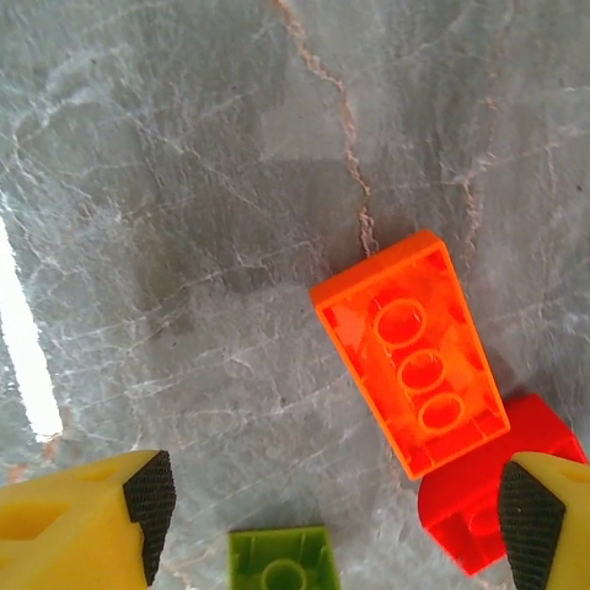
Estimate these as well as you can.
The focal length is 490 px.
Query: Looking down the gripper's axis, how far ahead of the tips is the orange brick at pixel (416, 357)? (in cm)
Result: Approx. 3.1 centimeters.
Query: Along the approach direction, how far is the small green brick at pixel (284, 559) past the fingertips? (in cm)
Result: Approx. 3.0 centimeters.
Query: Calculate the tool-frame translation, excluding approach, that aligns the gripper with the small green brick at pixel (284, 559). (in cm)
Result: Left by 1.6 centimeters / down by 6.7 centimeters.
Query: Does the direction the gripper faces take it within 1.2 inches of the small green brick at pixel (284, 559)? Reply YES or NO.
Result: NO.
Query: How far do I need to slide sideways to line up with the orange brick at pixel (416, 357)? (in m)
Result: Right by 0.019 meters.
